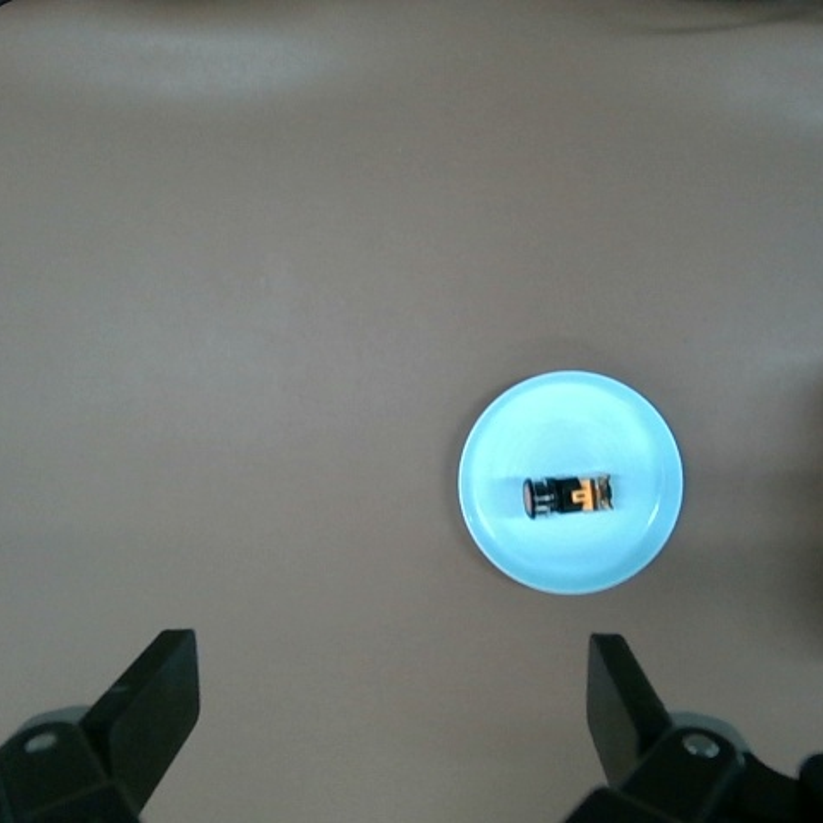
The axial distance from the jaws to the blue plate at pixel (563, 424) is 0.407 m.
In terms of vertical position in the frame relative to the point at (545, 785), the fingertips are further up.
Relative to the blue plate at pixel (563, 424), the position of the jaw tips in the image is lower.
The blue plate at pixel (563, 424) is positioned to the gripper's right.
